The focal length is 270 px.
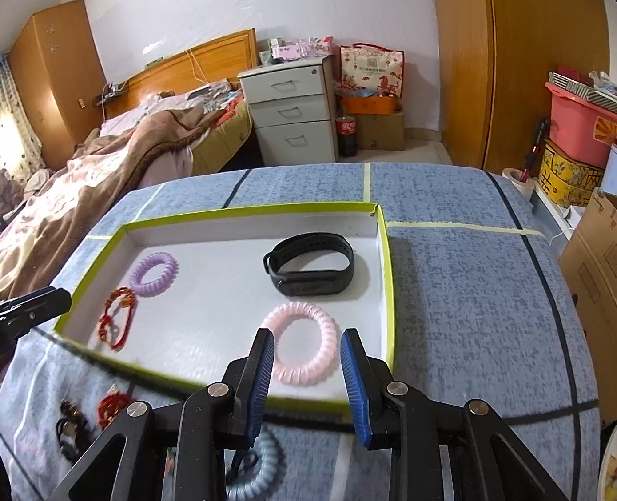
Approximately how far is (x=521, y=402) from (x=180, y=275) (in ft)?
0.911

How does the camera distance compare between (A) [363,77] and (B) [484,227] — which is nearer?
(B) [484,227]

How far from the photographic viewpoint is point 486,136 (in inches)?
29.20

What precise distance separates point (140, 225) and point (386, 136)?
1.422 metres

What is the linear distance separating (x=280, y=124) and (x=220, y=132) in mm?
318

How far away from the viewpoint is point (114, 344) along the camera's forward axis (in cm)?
17.7

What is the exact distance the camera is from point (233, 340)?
171 mm

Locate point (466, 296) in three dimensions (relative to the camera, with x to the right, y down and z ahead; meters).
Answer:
(0.111, 0.031, 0.167)

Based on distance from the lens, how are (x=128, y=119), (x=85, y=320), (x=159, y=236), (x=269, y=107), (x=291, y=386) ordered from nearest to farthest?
1. (x=291, y=386)
2. (x=85, y=320)
3. (x=159, y=236)
4. (x=269, y=107)
5. (x=128, y=119)

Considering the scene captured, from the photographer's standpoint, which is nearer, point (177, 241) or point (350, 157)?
point (177, 241)

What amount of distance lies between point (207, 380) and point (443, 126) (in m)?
1.670

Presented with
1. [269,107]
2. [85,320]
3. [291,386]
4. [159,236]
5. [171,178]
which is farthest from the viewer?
[269,107]

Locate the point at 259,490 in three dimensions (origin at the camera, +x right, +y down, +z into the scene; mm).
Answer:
(-24, 120, 96)

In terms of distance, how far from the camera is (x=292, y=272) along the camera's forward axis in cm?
18.1

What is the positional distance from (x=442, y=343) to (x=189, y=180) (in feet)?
1.255

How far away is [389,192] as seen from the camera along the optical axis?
26.6 centimetres

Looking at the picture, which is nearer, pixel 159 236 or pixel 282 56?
pixel 159 236

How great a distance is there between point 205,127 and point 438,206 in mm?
1052

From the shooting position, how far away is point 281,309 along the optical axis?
176mm

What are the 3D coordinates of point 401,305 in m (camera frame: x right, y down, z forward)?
(0.063, 0.036, 0.173)

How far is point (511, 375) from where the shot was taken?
119mm

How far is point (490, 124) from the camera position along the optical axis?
0.692 metres

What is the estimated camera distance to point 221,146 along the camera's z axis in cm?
105.5
